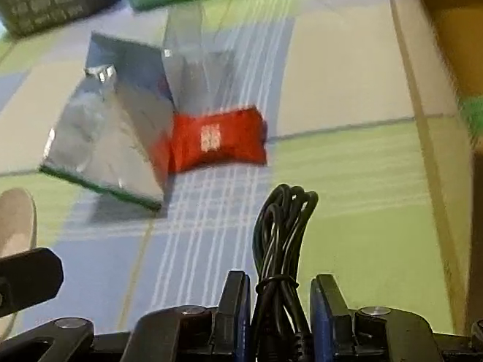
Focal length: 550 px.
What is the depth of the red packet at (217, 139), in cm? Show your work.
True size ≈ 6.3 cm
Endpoints: (172, 143), (265, 136)
Size in pixels = √((265 - 172)² + (143 - 136)²) = 93 px
Depth = focal length · true size / size in pixels = 550 · 6.3 / 93 = 37.3 cm
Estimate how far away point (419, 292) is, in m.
0.249
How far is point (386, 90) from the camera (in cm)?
37.5
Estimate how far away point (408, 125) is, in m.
0.343
